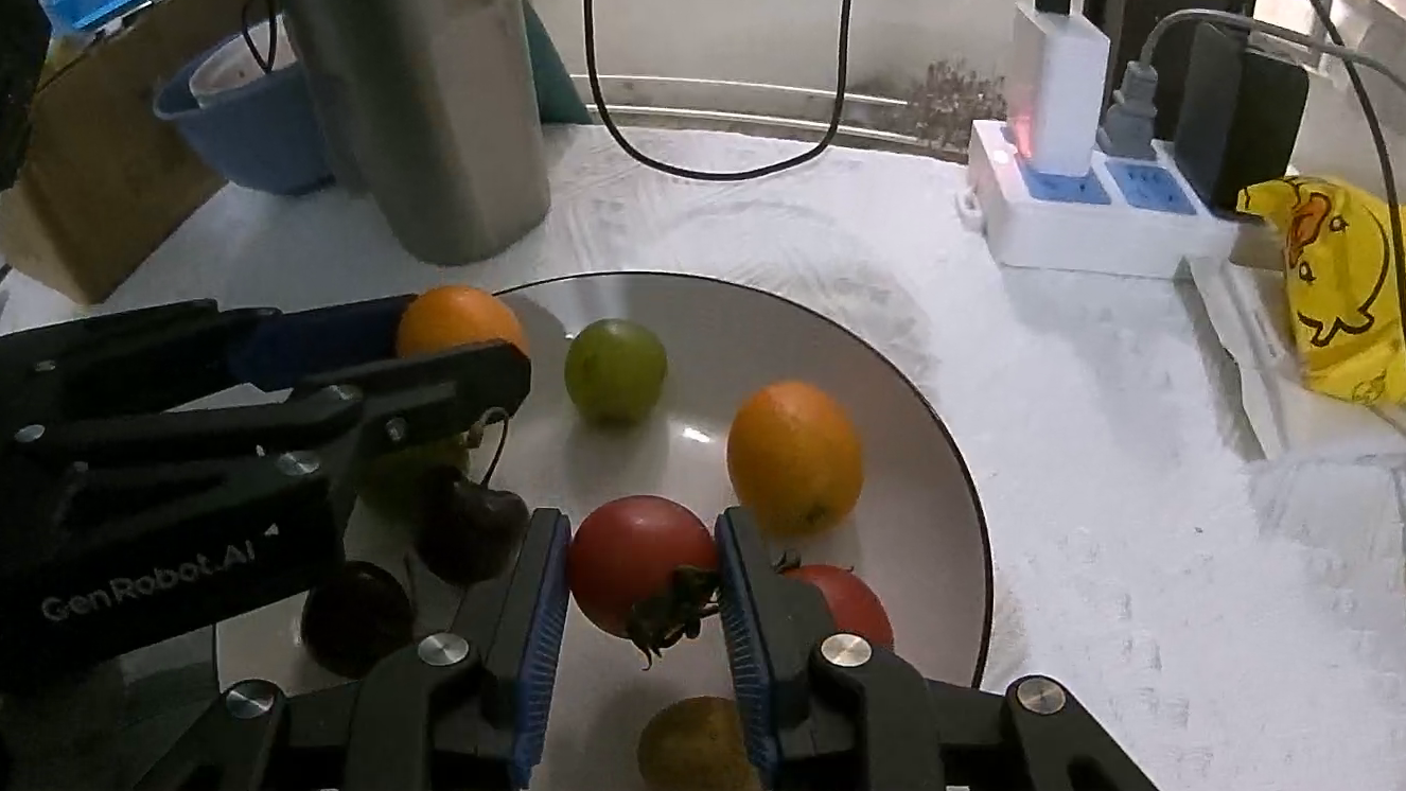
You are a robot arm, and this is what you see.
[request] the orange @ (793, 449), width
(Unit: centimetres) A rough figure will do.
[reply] I'd say 3 centimetres.
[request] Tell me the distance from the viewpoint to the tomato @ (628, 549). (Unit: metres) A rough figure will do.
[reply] The camera is 0.11 metres from the tomato @ (628, 549).
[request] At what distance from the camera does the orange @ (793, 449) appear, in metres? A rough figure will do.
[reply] It's 0.14 metres away.
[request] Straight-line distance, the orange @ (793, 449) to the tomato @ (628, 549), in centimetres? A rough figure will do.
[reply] I get 5 centimetres.
